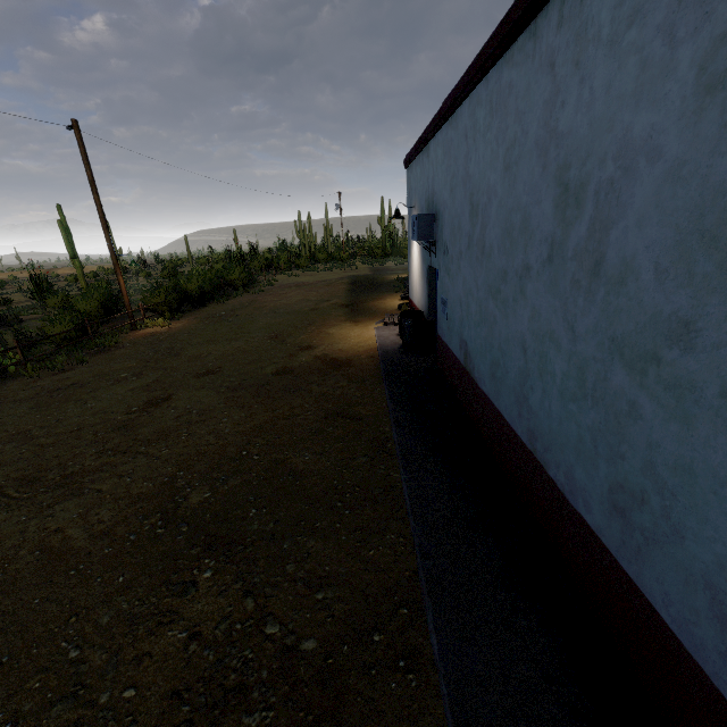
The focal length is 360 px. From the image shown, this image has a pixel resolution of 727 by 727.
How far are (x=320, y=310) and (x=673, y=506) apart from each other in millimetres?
14000

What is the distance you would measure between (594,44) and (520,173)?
4.08 ft

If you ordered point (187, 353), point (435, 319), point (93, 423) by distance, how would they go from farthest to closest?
1. point (187, 353)
2. point (435, 319)
3. point (93, 423)

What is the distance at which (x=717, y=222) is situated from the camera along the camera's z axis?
68.4 inches

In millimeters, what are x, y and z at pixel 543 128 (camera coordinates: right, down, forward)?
(1602, -2087, 3234)

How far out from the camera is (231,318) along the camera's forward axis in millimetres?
15445

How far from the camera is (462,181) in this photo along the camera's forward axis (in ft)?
18.7

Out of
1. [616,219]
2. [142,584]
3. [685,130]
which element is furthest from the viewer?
[142,584]

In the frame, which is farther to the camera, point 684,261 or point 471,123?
point 471,123

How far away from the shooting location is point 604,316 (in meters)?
2.58

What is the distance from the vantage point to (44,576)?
3.75m

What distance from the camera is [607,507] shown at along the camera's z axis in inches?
106

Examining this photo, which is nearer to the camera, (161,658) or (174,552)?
(161,658)

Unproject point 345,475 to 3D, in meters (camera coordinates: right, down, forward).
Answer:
(-0.24, 1.54, 5.01)

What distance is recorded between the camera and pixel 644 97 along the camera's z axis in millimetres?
2113

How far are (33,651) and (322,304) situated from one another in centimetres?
1423

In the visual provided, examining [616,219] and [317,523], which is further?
[317,523]

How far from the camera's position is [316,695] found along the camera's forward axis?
2654 mm

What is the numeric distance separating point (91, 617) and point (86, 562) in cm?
78

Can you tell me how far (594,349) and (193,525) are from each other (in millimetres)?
4531

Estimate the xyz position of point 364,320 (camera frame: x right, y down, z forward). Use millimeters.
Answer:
(21, -1548, 13211)

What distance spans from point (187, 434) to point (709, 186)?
6.79 metres

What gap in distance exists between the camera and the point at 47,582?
369 centimetres
